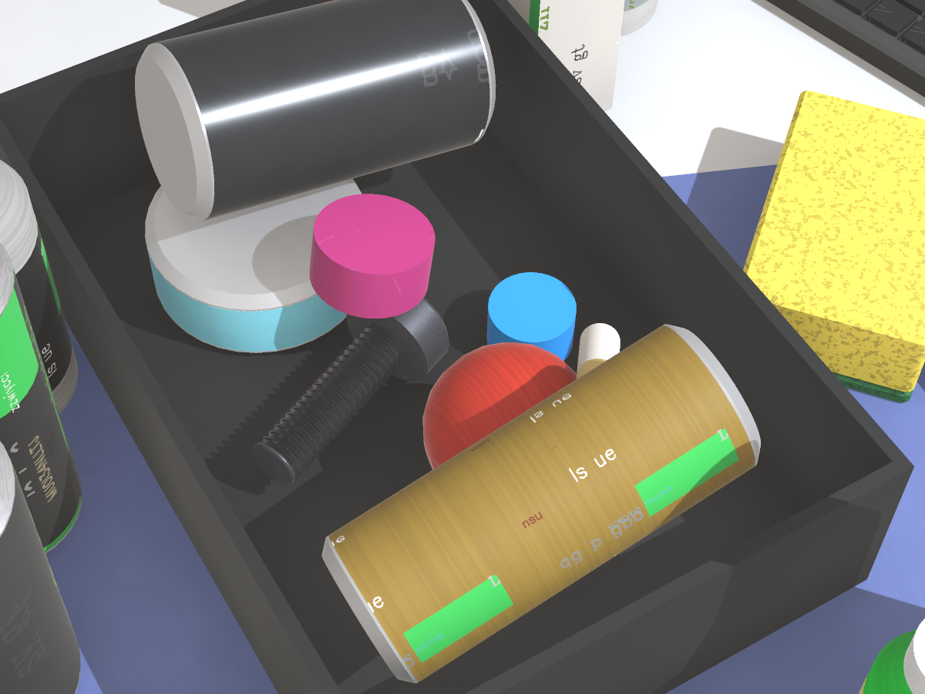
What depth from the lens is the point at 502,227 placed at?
702 millimetres

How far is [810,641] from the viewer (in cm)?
59.8

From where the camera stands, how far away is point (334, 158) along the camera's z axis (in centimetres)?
62.8

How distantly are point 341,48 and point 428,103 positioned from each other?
0.039 m

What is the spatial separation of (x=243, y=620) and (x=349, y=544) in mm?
82

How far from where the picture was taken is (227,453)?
63.7 centimetres

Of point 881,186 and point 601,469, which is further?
point 881,186

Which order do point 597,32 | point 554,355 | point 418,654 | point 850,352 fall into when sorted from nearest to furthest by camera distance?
point 418,654, point 554,355, point 850,352, point 597,32

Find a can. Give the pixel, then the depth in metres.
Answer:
(543, 501), 0.515 metres

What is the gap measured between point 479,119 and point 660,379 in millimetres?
170

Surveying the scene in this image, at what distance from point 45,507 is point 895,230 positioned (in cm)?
32.9

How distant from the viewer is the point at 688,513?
624mm

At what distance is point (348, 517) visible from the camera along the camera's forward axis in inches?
24.45

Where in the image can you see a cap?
(371, 255)

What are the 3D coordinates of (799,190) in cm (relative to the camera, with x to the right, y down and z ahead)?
(13.0, -6.1, 66.7)

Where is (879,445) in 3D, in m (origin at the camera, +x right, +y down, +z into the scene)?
(0.134, 0.032, 0.556)

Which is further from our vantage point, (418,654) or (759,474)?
(759,474)

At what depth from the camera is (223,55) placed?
1.996 ft

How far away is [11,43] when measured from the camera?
76.6 cm
